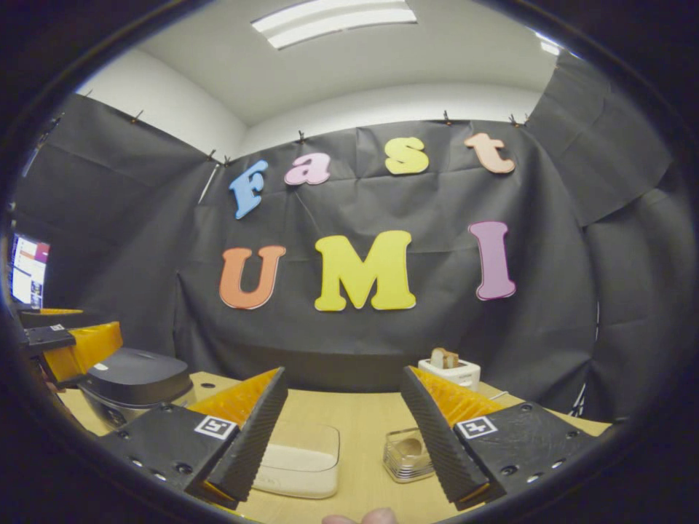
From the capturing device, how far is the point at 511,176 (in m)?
0.77

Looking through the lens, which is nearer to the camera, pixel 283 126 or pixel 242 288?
pixel 242 288

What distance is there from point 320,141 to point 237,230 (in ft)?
2.32

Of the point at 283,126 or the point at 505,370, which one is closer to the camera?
the point at 505,370

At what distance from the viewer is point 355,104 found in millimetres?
1856

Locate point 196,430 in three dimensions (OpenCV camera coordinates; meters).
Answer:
(-0.059, 0.071, 0.053)

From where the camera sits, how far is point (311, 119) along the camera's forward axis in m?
1.94

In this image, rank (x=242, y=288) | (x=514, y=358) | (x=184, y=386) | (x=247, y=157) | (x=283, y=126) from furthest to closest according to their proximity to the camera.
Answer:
(x=283, y=126)
(x=247, y=157)
(x=242, y=288)
(x=514, y=358)
(x=184, y=386)

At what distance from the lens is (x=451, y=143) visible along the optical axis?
3.032 feet

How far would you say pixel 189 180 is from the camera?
1.15 meters

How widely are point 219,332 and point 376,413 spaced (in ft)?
2.42

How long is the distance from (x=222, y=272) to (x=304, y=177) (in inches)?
25.31

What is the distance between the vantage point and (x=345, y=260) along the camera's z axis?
0.86 metres

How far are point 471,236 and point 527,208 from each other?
0.29 m

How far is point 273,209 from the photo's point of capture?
3.470 feet

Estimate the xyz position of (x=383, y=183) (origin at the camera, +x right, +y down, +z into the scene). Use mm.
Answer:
(141, -375, 940)

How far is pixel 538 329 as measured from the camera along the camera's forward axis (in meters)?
0.59
